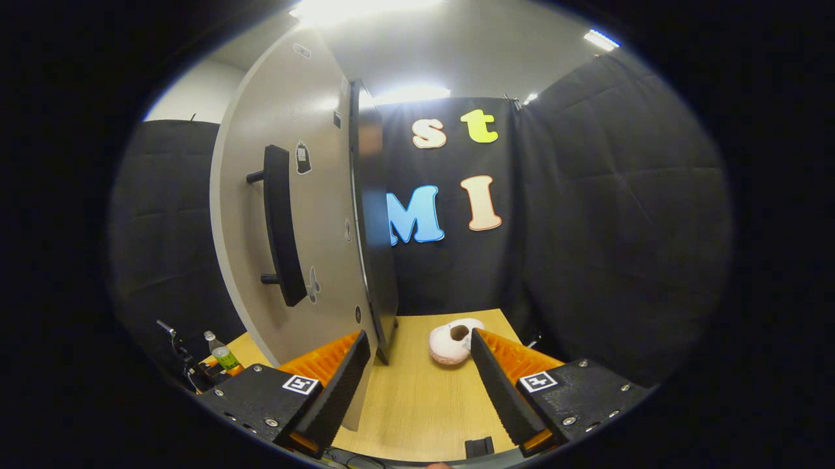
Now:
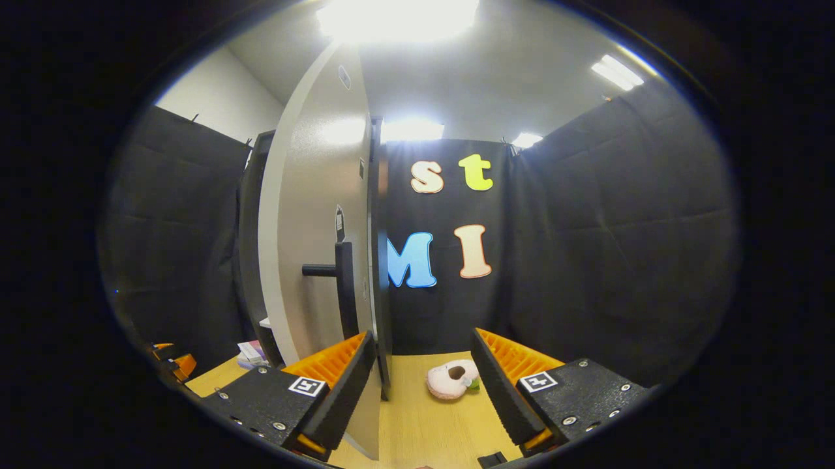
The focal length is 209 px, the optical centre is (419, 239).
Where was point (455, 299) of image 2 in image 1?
[464, 253]
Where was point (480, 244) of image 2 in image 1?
[488, 195]
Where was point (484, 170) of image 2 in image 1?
[487, 124]
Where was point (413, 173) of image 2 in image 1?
[414, 131]
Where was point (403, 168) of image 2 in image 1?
[404, 127]
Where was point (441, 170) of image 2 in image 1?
[443, 126]
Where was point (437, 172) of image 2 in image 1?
[439, 128]
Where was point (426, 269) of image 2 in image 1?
[433, 222]
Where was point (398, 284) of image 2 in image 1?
[406, 239]
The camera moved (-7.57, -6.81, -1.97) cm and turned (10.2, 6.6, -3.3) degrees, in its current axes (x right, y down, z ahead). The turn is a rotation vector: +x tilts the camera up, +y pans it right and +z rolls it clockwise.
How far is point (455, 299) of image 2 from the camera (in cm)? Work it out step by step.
Same point in image 1: (464, 253)
Lens distortion: too large to triangulate
Depth by eye: about 89.7 cm
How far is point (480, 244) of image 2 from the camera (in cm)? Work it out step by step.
Same point in image 1: (488, 195)
Lens distortion: too large to triangulate
Depth by eye: about 94.7 cm
